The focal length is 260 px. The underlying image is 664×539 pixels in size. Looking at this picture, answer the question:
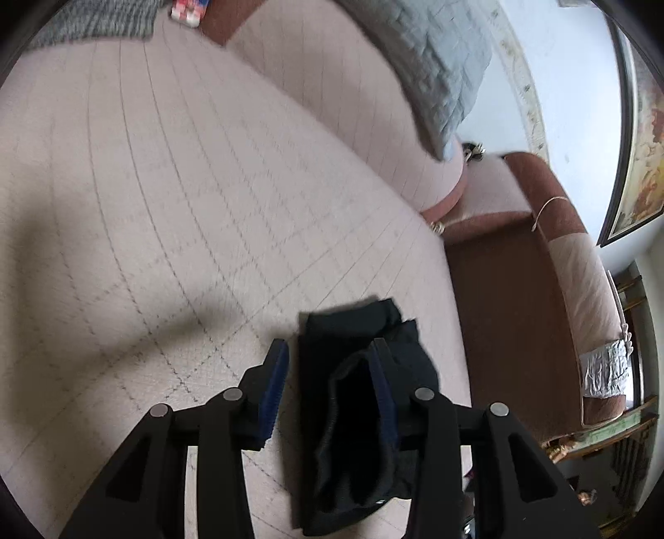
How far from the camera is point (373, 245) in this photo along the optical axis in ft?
1.225

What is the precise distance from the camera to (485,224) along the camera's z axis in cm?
74.1

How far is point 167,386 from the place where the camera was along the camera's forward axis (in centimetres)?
11.8

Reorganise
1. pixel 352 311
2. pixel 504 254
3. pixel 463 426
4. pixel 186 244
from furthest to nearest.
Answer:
pixel 504 254, pixel 352 311, pixel 186 244, pixel 463 426

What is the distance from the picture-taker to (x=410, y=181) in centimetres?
58.8

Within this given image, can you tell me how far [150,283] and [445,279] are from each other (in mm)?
693

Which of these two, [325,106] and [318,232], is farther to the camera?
[325,106]

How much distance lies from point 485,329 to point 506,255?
263 mm

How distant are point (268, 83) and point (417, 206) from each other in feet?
1.640

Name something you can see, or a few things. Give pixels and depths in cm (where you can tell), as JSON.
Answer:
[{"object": "grey quilted pillow", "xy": [436, 71], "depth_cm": 33.8}, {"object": "black pants", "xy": [357, 415]}, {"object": "pink quilted cushion", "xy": [166, 208], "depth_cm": 15.0}]

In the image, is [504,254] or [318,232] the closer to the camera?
[318,232]

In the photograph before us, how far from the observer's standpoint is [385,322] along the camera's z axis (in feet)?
0.955

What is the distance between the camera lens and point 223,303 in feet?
0.548

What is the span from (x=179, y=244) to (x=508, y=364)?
0.829 metres

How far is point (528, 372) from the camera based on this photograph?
54.4 cm

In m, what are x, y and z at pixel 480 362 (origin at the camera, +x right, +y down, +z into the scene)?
(0.463, 0.261, 0.662)

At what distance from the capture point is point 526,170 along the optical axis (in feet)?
2.346

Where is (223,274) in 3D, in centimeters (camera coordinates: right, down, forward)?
(-7.6, -0.3, 17.4)
